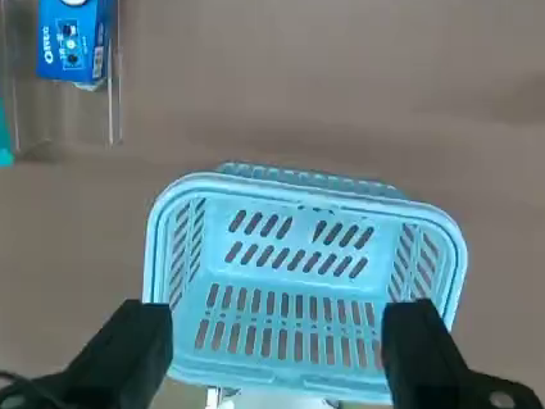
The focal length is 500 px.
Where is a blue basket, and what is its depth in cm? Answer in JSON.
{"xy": [277, 267], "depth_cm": 69.0}
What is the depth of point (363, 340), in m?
0.616
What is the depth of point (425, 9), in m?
0.605
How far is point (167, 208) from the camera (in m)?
0.478
